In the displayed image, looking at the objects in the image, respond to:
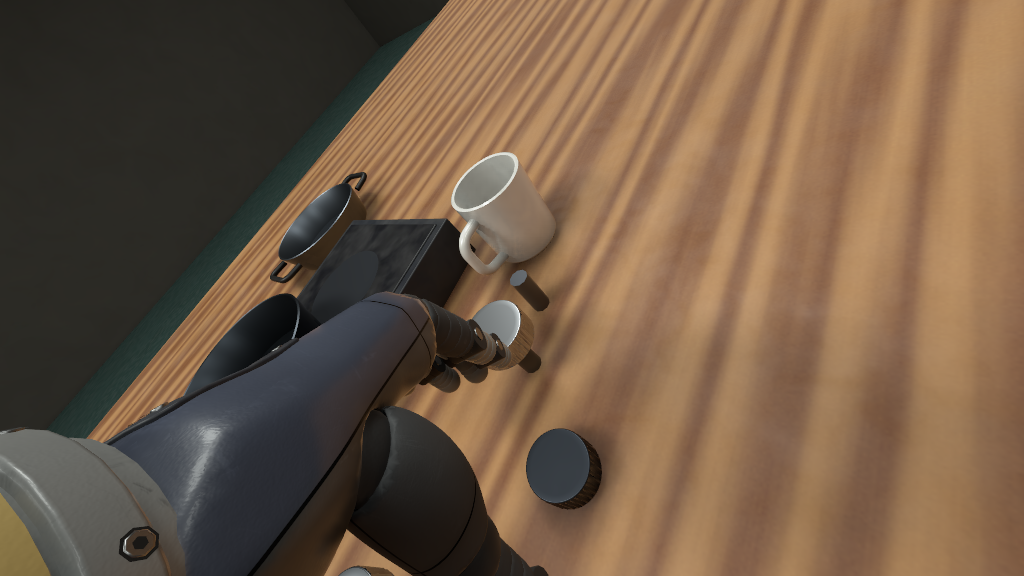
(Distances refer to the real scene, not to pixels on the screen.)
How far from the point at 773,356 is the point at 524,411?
0.605 ft

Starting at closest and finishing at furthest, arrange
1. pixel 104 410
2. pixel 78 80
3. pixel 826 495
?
1. pixel 826 495
2. pixel 104 410
3. pixel 78 80

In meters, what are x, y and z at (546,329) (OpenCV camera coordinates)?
(0.032, 0.038, 0.367)

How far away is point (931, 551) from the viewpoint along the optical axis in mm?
180

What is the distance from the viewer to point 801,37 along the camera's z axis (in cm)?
40.5

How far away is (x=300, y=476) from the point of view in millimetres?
69

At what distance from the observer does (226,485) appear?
0.201 ft

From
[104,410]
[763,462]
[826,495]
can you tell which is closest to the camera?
[826,495]

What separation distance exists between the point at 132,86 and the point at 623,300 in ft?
21.818

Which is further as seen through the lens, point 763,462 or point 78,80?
point 78,80

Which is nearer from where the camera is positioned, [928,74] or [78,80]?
[928,74]

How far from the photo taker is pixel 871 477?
0.667 ft

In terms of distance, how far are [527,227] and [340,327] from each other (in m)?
0.307

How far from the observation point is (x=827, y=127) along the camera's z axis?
1.085 feet

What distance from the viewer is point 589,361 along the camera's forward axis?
12.80 inches

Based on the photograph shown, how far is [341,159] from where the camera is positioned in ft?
3.374

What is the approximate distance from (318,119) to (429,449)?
7198mm

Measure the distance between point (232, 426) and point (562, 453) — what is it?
0.237m

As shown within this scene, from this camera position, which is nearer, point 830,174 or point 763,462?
point 763,462

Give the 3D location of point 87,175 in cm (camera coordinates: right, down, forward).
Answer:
(-473.0, -125.3, 443.1)

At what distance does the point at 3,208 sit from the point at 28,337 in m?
1.347

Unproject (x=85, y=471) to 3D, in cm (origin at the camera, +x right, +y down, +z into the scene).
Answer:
(-5.5, 2.4, 5.2)

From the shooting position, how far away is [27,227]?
4.152 metres
